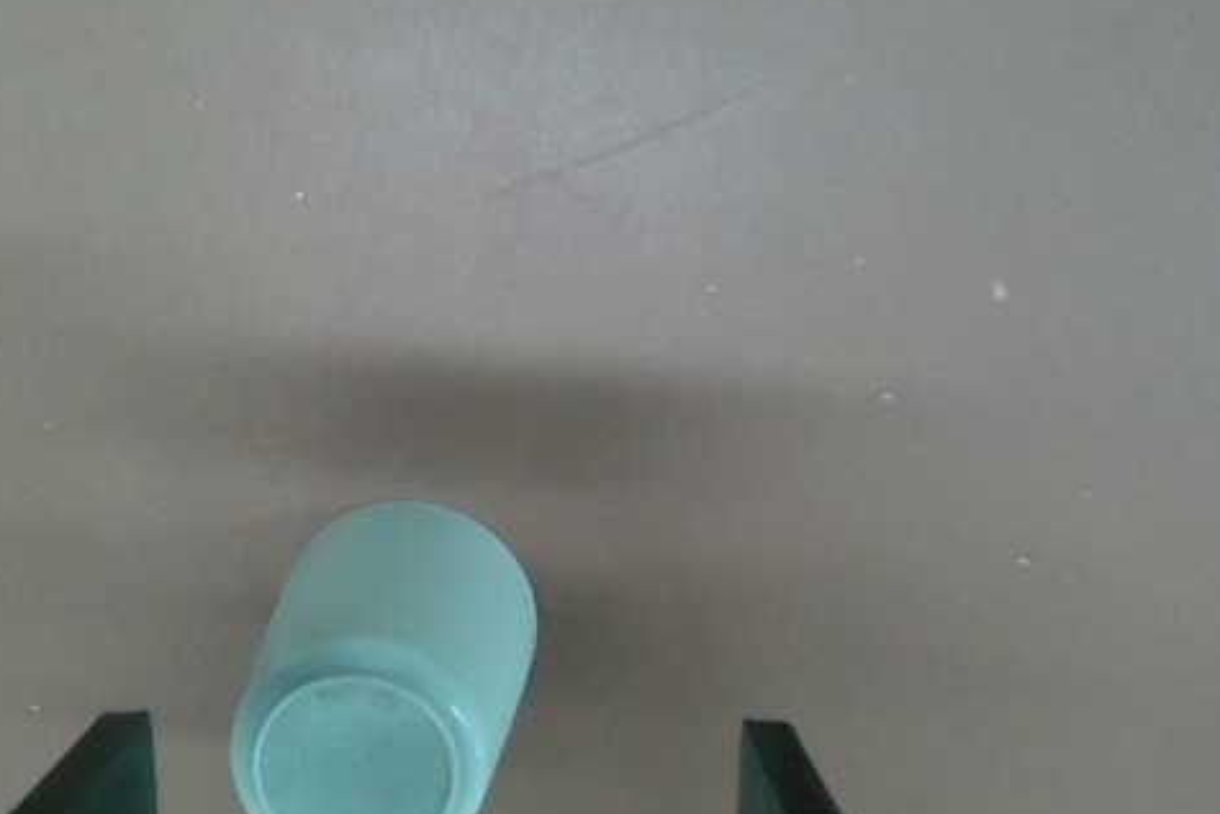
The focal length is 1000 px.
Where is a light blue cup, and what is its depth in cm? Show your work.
Location: (381, 697)
Edges: (264, 646), (505, 734)
Size in the image = √((505 - 264)² + (734 - 646)²) = 257 px
Real size ≈ 5.8 cm
Depth = focal length × real size / size in the image = 1000 × 5.8 / 257 = 22.6 cm
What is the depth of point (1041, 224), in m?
0.28
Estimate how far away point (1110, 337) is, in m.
0.28
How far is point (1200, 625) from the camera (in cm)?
29.0
